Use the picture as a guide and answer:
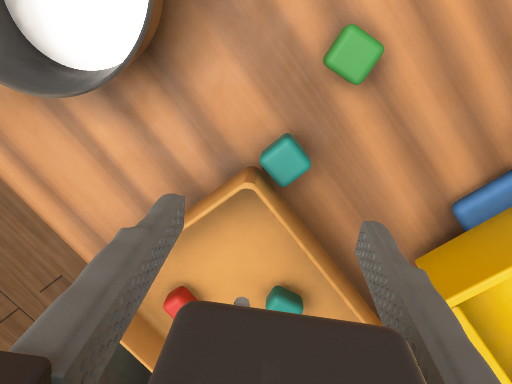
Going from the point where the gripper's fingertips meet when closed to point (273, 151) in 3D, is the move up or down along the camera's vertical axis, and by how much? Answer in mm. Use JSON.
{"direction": "up", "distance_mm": 44}

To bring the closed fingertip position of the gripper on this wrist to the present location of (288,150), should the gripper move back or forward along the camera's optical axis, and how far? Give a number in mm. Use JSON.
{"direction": "forward", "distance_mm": 89}

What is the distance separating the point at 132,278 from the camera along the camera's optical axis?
0.106 meters

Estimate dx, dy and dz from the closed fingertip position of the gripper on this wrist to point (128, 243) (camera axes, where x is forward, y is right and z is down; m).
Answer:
(-0.048, -0.049, 0.002)

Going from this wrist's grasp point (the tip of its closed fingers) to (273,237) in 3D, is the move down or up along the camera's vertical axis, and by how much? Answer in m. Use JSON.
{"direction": "down", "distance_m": 0.023}

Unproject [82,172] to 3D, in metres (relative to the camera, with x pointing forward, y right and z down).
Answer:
(0.299, -0.144, -0.016)

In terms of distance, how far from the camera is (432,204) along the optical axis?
289 mm

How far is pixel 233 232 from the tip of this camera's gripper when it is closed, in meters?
0.139

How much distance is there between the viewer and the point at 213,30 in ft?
0.834

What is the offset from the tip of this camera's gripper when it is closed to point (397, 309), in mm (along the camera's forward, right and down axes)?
(-56, 37, 21)

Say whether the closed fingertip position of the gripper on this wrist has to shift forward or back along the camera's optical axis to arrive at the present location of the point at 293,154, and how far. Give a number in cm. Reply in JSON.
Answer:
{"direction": "forward", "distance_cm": 8.9}

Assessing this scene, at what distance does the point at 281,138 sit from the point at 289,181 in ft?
0.105

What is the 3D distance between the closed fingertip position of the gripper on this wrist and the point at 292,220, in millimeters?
106

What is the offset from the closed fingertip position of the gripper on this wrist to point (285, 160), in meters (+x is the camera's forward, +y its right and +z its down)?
(0.091, 0.014, -0.037)

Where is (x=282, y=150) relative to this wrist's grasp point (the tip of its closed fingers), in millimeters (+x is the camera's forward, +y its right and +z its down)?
(89, 12, -44)

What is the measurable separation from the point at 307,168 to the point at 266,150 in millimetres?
33

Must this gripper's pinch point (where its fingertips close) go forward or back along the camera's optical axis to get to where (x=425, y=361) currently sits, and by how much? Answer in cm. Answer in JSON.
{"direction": "back", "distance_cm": 7.6}

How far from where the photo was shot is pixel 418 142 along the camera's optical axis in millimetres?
272

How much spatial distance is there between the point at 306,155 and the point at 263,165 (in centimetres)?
3.2

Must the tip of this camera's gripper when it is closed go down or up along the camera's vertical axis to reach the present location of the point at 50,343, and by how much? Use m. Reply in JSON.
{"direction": "down", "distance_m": 0.018}
